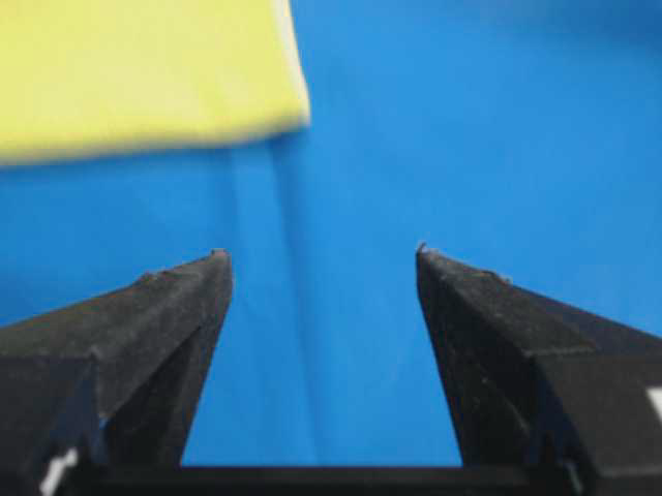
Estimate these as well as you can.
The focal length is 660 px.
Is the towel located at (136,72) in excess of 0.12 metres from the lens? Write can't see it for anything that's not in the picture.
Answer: yes
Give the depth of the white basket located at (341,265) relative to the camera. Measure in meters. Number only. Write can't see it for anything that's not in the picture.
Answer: can't see it
